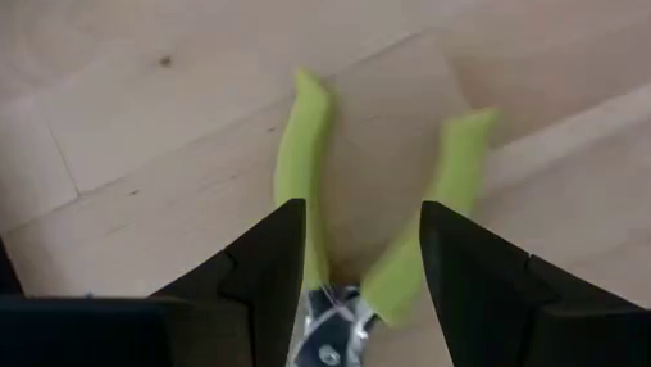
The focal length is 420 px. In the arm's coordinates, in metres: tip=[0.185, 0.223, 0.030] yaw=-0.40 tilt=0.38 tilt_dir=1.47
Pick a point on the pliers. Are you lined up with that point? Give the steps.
Pliers: pixel (308, 172)
Where the gripper would land: (364, 200)
Offset right in the picture ≈ -0.020 m
Offset up in the picture ≈ 0.010 m
Picture right, in the arm's axes = (cos(yaw), sin(yaw)) = (cos(-0.40), sin(-0.40)) = (0.921, -0.389)
Picture up, in the arm's axes = (-sin(yaw), cos(yaw)) = (0.389, 0.921)
Move = offset right · picture right + offset up · picture up = -0.020 · (0.921, -0.389) + 0.010 · (0.389, 0.921) = (-0.015, 0.017) m
New position = tip + move = (0.185, 0.223) + (-0.015, 0.017) = (0.170, 0.240) m
Distance to move = √((-0.015)² + 0.017²) = 0.023 m
Lined up (within 0.02 m)? 0.023 ≥ 0.02, so no
